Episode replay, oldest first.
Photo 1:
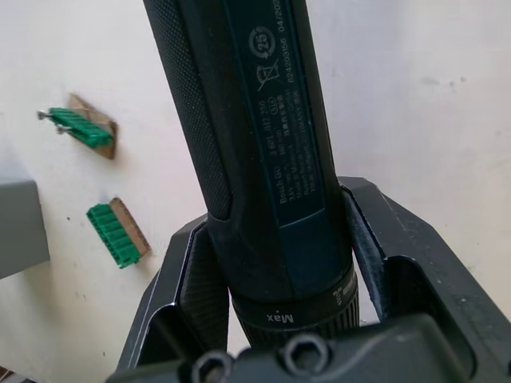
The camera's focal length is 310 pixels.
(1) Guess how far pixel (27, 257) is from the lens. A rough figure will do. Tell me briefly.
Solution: It's roughly 25 cm from the lens.
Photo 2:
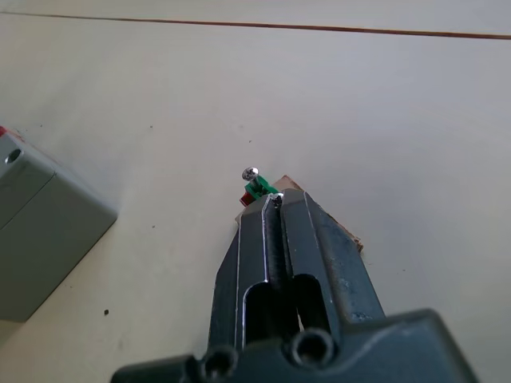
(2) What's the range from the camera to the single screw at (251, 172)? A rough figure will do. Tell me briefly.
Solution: Around 11 cm.
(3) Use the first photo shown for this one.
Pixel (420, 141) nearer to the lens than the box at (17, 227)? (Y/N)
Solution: Y
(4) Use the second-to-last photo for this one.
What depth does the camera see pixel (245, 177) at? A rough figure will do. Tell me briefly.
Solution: 6 cm or so.
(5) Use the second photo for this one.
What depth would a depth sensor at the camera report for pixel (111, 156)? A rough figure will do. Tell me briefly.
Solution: Roughly 18 cm.
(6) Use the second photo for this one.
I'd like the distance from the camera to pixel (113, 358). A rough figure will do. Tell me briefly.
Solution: Maybe 12 cm.
